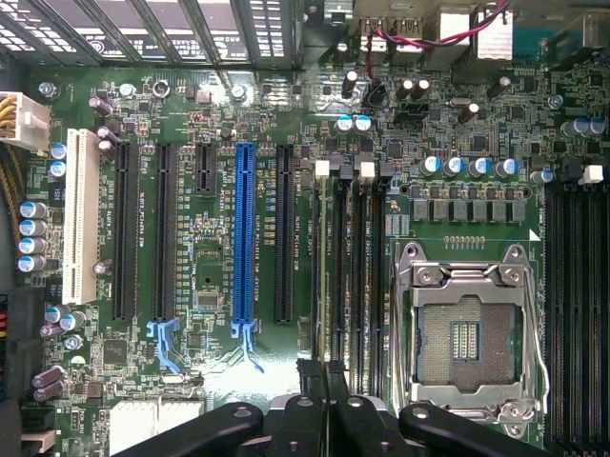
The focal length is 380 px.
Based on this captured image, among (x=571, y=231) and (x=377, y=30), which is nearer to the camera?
(x=377, y=30)

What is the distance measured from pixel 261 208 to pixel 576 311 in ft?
0.588

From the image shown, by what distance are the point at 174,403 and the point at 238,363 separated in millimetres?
38

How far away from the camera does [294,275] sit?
0.656 feet

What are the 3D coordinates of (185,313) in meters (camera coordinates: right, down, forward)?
(-0.063, 0.043, 0.198)

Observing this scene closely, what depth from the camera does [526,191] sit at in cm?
20.4

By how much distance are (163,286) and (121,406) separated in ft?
0.213

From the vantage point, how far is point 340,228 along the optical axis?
0.658 feet

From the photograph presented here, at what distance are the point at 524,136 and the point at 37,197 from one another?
0.266 metres

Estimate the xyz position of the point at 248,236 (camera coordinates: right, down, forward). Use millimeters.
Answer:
(-29, 2, 196)

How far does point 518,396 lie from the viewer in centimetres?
19.7

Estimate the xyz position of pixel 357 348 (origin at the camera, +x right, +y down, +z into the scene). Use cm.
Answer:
(2.8, 6.2, 19.9)

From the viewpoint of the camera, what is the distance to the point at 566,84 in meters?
0.207

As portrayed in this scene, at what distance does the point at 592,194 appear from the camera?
201 millimetres

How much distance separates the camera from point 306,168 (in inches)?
7.94

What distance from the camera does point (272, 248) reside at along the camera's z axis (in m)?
0.200

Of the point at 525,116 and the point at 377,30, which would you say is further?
the point at 525,116

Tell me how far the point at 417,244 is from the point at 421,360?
62 millimetres

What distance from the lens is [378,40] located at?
18.9 centimetres

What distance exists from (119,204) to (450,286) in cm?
17.7
